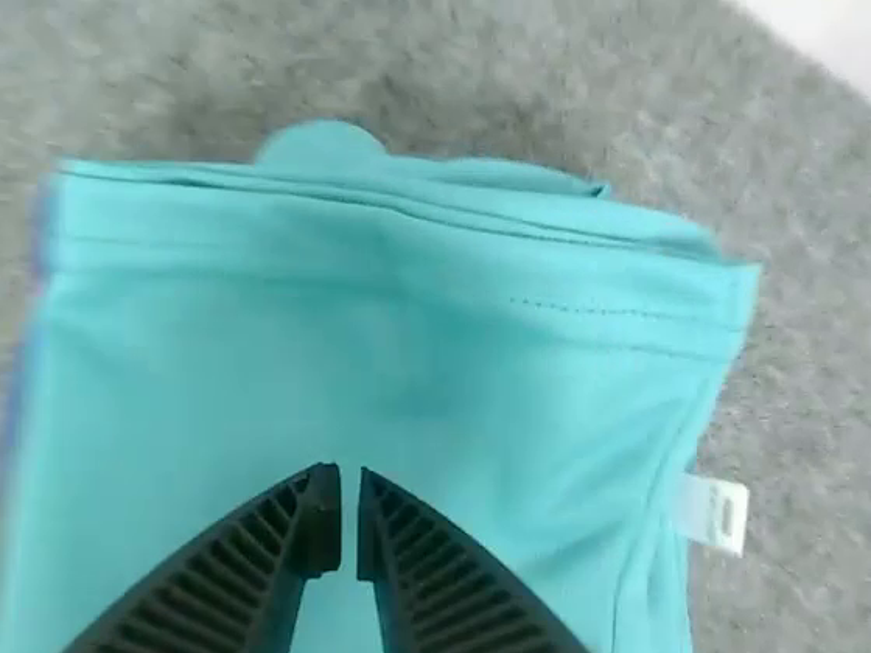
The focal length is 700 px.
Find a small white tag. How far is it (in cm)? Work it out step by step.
Location: (710, 510)
Edges: (675, 506), (745, 520)
Apparent size = √((745 − 675)² + (520 − 506)²) = 71 px
Physical size ≈ 2.3 cm
Distance = focal length × physical size / apparent size = 700 × 2.3 / 71 = 22.7 cm
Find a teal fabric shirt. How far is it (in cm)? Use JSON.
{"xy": [500, 336], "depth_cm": 19.8}
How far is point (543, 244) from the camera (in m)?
0.192
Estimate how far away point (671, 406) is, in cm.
20.6
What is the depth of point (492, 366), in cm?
19.9
